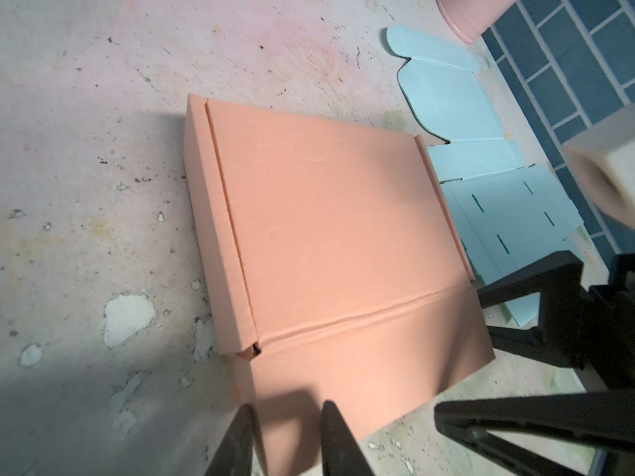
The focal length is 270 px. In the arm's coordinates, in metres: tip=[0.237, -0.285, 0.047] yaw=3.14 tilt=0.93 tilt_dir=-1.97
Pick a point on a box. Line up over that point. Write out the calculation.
Box: pixel (326, 230)
Spot straight below the gripper: (282, 415)
Error right in the image ≈ 0.017 m
Error up in the image ≈ 0.067 m
Image right, in the arm's axes = (cos(yaw), sin(yaw)) = (cos(3.14), sin(3.14)) = (-1.000, 0.002)
Image up, in the arm's axes = (-sin(yaw), cos(yaw)) = (-0.002, -1.000)
Move = error right * image right + error up * image up = 0.017 * (-1.000, 0.002) + 0.067 * (-0.002, -1.000) = (-0.017, -0.067) m
Target = tip + move = (0.237, -0.285) + (-0.017, -0.067) = (0.220, -0.352) m
Length of the move = sqrt((-0.017)^2 + (-0.067)^2) = 0.069 m
Already lined up (within 0.02 m)? 0.069 >= 0.02, so no
